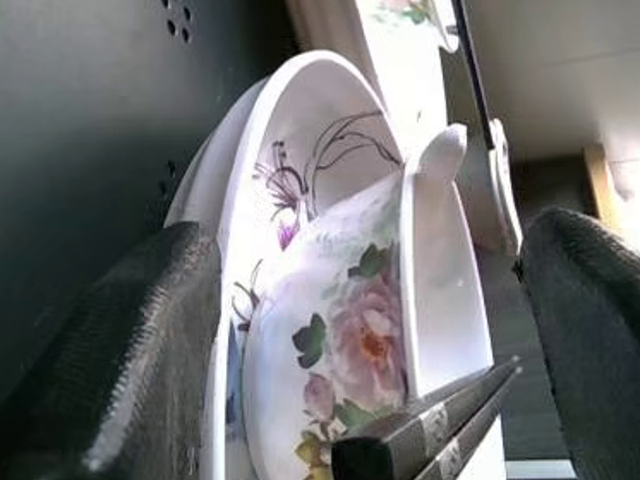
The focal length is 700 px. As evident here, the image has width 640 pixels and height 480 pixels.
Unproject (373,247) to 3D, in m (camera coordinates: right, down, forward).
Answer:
(0.013, 0.002, 0.174)

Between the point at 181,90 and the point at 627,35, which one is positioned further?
the point at 627,35

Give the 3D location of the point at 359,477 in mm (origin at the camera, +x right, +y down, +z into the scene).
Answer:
(5, 32, 96)

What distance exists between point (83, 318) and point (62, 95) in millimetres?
82

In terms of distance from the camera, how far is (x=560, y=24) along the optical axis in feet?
2.47

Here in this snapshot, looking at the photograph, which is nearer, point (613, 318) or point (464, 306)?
point (613, 318)

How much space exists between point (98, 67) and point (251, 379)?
0.09 metres

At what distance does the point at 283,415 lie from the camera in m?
0.18

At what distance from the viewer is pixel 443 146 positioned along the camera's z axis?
187 millimetres

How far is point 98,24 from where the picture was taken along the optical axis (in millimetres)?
156

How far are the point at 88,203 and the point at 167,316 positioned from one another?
78 mm

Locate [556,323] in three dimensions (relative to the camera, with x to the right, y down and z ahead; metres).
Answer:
(0.030, 0.011, 0.090)

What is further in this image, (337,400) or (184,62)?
(184,62)

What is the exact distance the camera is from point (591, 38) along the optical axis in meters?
0.77

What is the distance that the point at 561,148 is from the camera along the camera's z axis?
0.89 meters

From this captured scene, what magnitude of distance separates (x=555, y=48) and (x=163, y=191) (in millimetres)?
709

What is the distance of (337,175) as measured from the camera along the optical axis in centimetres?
26.0

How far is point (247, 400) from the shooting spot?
18.4cm

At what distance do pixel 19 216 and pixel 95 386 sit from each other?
7.2 cm

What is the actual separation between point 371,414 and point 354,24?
14.4cm

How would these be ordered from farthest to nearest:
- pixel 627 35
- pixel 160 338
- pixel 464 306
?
pixel 627 35 → pixel 464 306 → pixel 160 338

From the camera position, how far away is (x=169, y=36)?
189 millimetres

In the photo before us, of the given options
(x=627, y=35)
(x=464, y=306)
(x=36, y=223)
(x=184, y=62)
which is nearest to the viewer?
(x=36, y=223)
